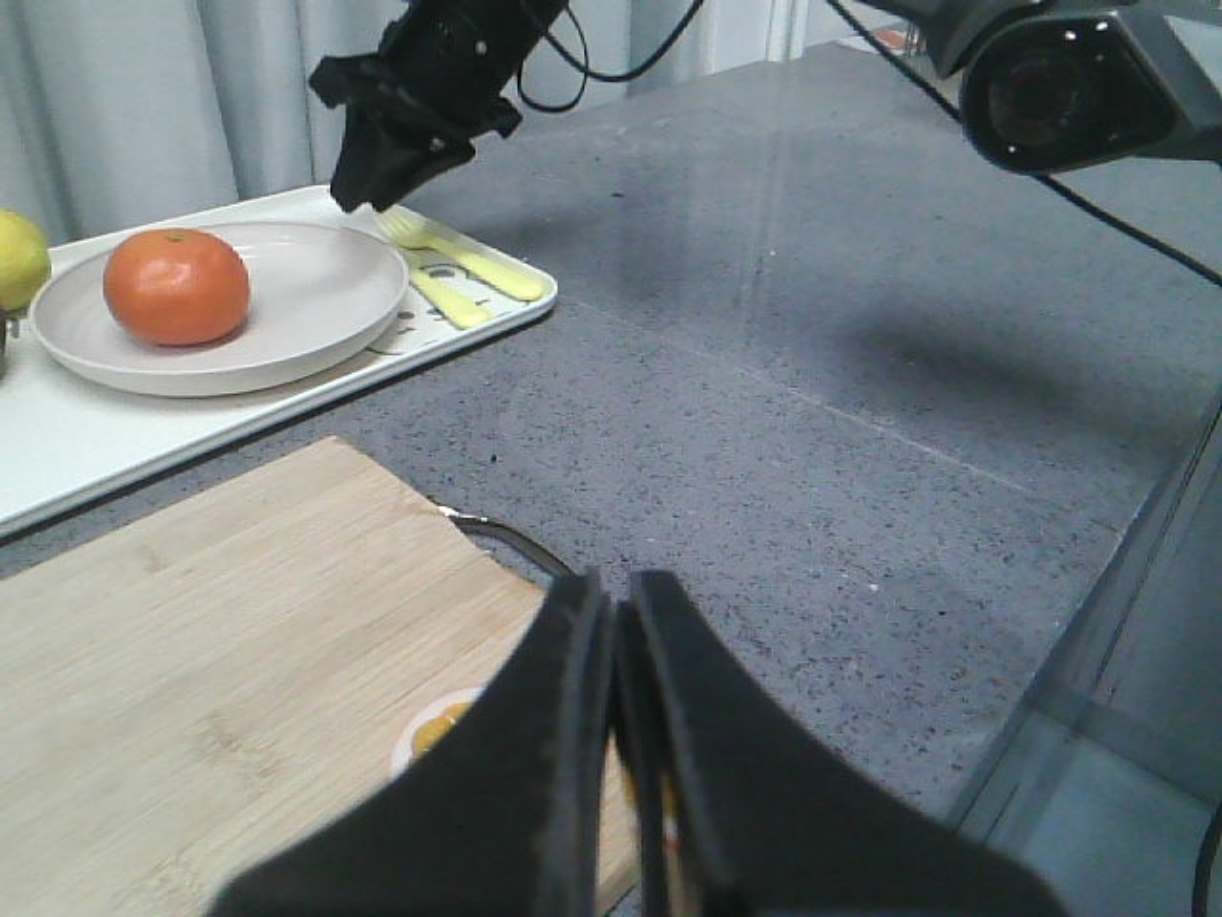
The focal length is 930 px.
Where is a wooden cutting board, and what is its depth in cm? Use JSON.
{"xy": [218, 669], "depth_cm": 31.8}
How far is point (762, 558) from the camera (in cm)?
39.6
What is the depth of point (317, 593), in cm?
35.0
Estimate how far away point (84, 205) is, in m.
0.676
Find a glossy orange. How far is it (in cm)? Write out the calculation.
Position in the image: (176, 285)
Endpoints: (176, 228), (176, 344)
Span in the image = 344 - 228 = 116 px
True span ≈ 6.3 cm
Depth = focal length * true span / span in the image = 930 * 6.3 / 116 = 50.5 cm
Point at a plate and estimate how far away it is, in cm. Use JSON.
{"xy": [329, 285], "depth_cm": 59.7}
